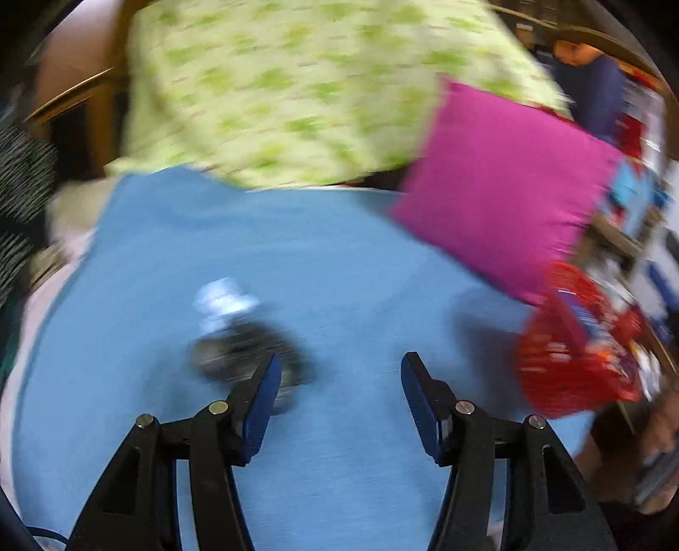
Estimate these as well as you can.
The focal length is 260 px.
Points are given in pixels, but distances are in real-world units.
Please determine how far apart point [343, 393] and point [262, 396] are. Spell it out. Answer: Eighteen centimetres
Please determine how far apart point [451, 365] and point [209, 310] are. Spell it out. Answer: Thirty-two centimetres
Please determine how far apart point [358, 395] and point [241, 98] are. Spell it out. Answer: Ninety-three centimetres
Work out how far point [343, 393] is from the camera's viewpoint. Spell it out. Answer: Twenty-six centimetres
